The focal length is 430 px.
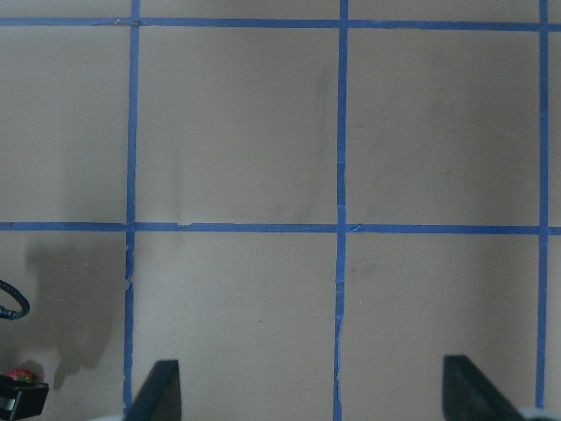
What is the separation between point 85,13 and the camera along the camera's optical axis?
19.68 inches

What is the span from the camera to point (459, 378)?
132mm

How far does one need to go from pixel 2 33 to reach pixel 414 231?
1.743 ft

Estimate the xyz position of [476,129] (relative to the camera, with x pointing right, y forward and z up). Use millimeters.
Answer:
(228, 507, 95)

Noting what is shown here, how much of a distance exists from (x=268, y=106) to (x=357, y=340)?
11.38 inches

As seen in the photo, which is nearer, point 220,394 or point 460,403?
point 460,403

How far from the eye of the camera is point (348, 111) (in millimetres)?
505

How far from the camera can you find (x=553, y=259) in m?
0.507

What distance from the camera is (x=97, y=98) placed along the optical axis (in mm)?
499

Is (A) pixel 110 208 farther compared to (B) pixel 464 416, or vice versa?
(A) pixel 110 208

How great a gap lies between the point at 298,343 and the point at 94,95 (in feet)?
1.213

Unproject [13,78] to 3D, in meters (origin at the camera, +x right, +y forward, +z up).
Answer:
(-0.309, 0.497, 0.152)

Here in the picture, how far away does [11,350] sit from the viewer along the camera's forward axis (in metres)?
0.490

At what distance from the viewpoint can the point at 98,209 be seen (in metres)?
0.496

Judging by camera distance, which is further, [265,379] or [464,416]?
[265,379]

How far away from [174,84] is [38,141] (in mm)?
169

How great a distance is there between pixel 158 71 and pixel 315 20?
0.192 m

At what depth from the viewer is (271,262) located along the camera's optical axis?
1.640 feet

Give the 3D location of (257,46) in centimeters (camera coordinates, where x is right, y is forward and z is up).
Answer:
(-2.7, 50.4, 19.1)

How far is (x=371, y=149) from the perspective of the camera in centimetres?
50.5

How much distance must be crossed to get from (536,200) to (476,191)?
71mm
